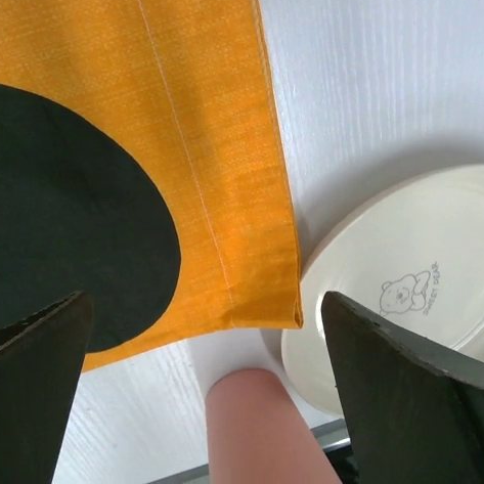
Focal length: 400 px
> Is the target, the plate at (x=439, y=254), left or right of where the fingers are?
right
> The plate: still ahead of the fingertips after they advance 100 mm in the direction they face? (yes/no)
no
